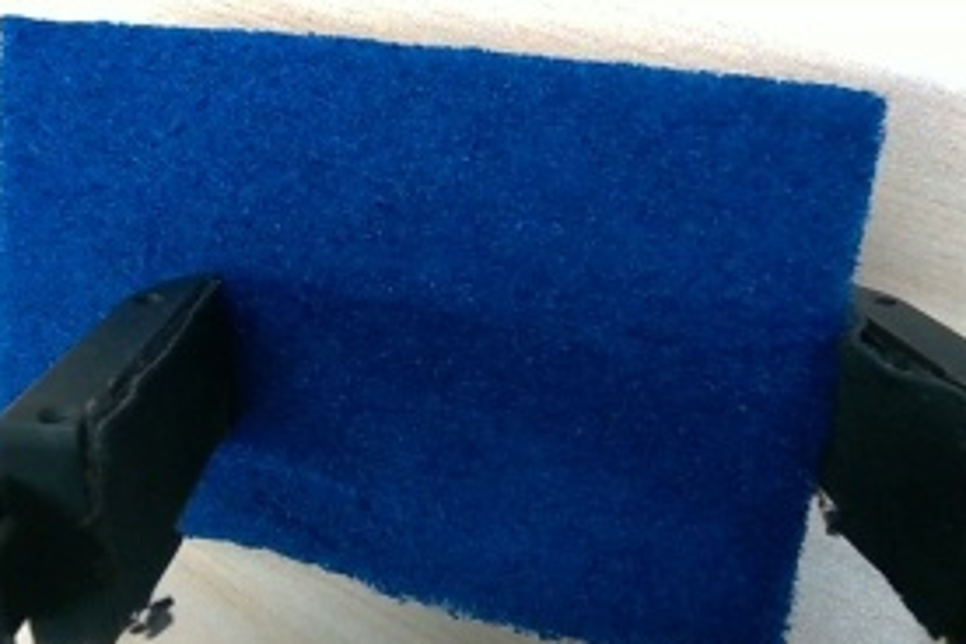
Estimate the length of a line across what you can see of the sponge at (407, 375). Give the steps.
Physical span ≈ 6.9 cm
Opposite edges: (384, 589), (443, 50)
Span in the image = √((443 - 384)² + (589 - 50)²) = 542 px
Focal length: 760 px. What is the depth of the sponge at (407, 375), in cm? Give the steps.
Depth = focal length · physical span / span in the image = 760 · 6.9 / 542 = 9.7 cm
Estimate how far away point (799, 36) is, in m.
0.111
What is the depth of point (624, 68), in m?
0.087
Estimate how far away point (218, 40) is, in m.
0.096
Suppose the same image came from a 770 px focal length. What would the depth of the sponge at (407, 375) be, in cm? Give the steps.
Depth = focal length · physical span / span in the image = 770 · 6.9 / 542 = 9.8 cm
